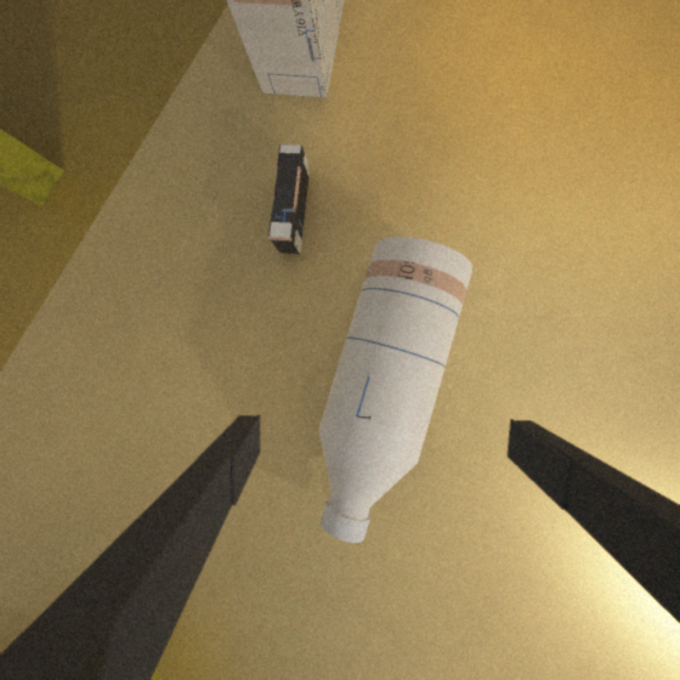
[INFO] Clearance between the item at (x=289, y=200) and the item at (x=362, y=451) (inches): 2.3 inches
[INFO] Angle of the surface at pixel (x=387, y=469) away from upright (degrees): 50 deg
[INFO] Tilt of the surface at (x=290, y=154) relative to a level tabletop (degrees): 0 deg
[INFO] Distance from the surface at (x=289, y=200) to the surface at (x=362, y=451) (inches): 7.1 inches
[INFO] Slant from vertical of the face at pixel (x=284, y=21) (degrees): 0 deg
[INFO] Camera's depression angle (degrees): 82 deg
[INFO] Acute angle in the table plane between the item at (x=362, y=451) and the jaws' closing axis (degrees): 74 deg
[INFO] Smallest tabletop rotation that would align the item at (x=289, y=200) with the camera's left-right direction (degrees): 84 deg
